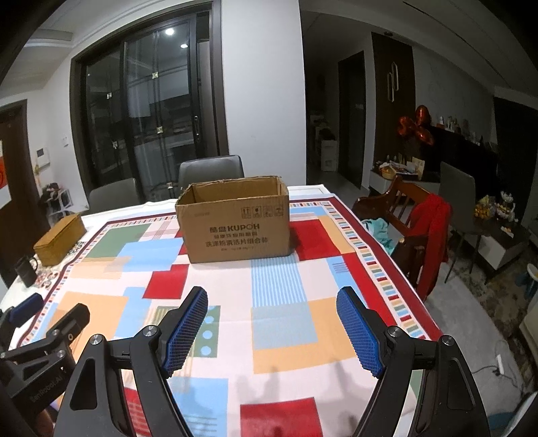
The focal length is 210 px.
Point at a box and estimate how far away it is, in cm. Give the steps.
Position in the image: (236, 219)
Opposite edges: (179, 224), (288, 214)
Size in the image = sqrt((288 - 179)**2 + (224 - 214)**2) = 109 px
Actual size ~ 22.8 cm
Depth = focal length * actual size / size in the image = 210 * 22.8 / 109 = 43.9 cm
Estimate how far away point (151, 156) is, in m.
1.52
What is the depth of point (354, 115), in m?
2.68
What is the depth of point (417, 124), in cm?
195.7
